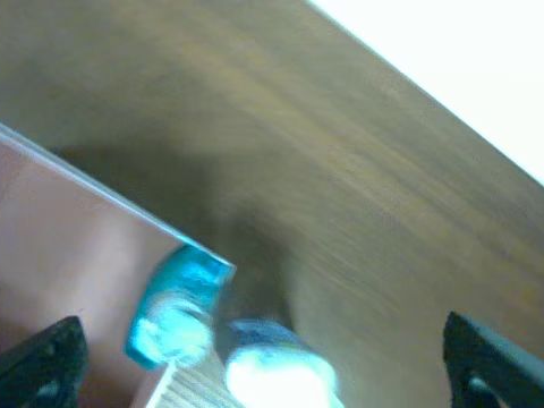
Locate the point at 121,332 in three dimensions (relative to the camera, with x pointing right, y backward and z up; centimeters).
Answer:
(-13.8, -32.9, -11.8)

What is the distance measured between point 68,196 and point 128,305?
0.114m

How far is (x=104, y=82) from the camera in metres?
0.341

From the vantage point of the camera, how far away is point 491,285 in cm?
44.0

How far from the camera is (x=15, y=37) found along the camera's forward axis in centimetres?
32.3

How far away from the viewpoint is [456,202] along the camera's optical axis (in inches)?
17.13

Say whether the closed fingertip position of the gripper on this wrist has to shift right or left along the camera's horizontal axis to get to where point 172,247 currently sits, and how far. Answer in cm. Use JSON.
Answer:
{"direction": "left", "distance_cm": 8.8}

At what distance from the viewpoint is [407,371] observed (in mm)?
404

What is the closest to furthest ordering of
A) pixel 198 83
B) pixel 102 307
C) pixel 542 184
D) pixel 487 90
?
pixel 102 307, pixel 198 83, pixel 487 90, pixel 542 184

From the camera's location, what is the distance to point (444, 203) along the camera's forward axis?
0.431 m

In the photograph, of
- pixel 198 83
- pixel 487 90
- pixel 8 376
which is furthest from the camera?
pixel 487 90

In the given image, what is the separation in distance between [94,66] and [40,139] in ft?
0.282

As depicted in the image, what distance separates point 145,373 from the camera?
1.092ft

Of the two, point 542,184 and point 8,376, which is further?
point 542,184

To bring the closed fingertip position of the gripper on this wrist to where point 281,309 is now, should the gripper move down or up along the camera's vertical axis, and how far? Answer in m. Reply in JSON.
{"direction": "down", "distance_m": 0.072}

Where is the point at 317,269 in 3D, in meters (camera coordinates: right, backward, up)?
(0.047, -0.384, -0.067)

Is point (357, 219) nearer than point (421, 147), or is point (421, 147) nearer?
point (357, 219)

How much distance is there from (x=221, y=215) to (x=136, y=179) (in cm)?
8.8

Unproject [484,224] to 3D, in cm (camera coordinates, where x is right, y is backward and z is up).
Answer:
(24.9, -44.4, -2.5)

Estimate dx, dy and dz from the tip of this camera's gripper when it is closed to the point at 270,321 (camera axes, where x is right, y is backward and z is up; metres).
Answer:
(0.003, -0.273, -0.082)

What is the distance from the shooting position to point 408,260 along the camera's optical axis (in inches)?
16.27

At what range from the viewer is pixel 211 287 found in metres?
0.265

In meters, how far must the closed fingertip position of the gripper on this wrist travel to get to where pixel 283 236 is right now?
0.283

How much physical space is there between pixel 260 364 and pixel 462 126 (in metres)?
0.363

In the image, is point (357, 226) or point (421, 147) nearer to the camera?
point (357, 226)

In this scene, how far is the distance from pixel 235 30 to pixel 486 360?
37.7 cm

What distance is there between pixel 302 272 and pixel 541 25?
29.5 cm
